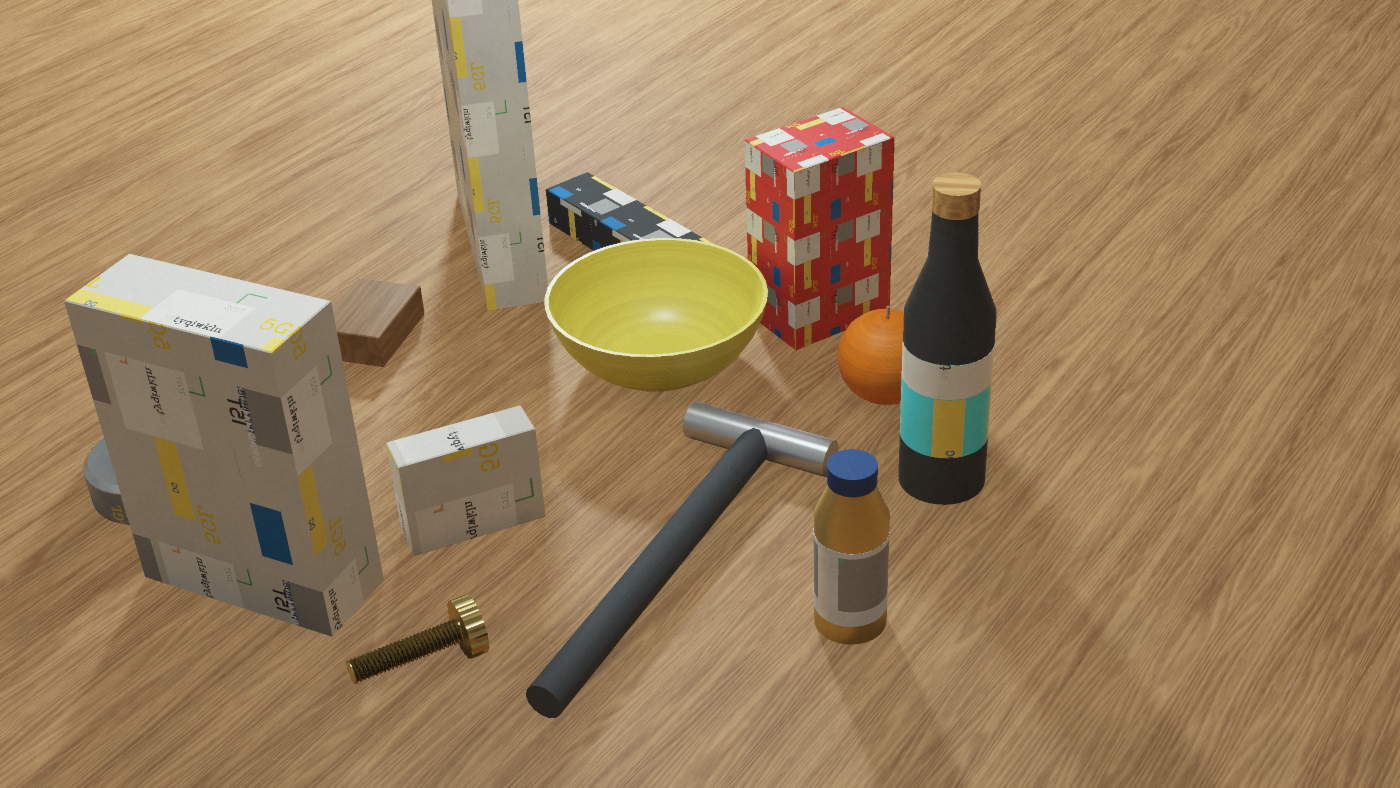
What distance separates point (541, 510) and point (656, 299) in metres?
0.258

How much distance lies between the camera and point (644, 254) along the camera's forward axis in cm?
137.9

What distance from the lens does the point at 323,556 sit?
42.28 inches

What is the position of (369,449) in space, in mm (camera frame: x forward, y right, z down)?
(1267, -240, 40)

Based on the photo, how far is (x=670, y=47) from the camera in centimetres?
182.5

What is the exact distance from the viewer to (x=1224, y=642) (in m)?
1.070

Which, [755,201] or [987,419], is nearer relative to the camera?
[987,419]

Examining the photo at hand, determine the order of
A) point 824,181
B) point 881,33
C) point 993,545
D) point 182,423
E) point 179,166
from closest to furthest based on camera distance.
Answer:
point 182,423, point 993,545, point 824,181, point 179,166, point 881,33

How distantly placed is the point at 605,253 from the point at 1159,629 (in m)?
0.527

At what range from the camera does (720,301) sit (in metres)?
1.366

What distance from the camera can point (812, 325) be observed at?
1.346 meters

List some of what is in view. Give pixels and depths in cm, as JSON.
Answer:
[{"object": "bottle", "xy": [948, 355], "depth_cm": 111.9}, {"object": "box", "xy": [231, 438], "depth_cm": 103.7}]

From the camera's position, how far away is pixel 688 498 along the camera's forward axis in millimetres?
1169

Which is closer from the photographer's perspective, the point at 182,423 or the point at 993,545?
the point at 182,423

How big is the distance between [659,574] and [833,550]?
129mm

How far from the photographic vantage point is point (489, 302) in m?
1.409

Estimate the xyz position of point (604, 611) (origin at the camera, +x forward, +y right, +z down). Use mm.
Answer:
(1077, -59, 134)

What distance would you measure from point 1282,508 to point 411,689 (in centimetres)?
58.8
